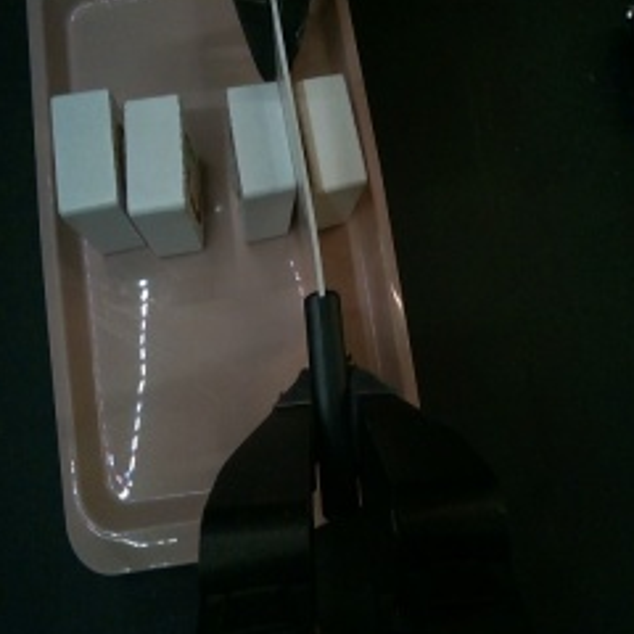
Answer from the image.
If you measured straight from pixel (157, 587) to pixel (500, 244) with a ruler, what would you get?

I'd say 18 cm.

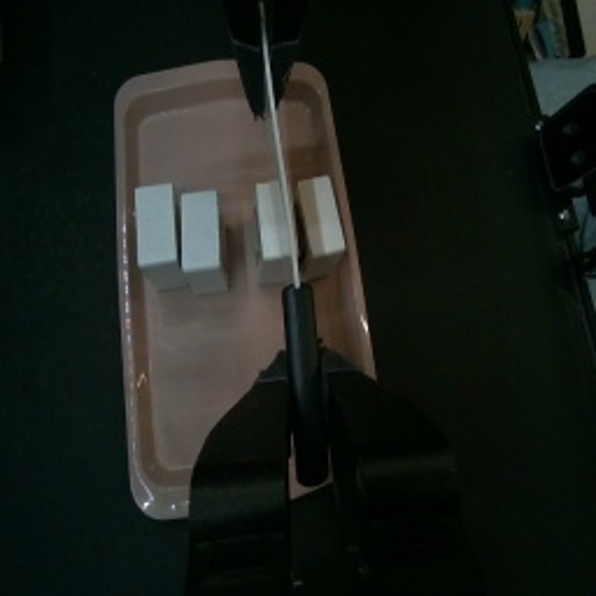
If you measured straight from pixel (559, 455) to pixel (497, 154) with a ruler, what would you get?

I'd say 15 cm.

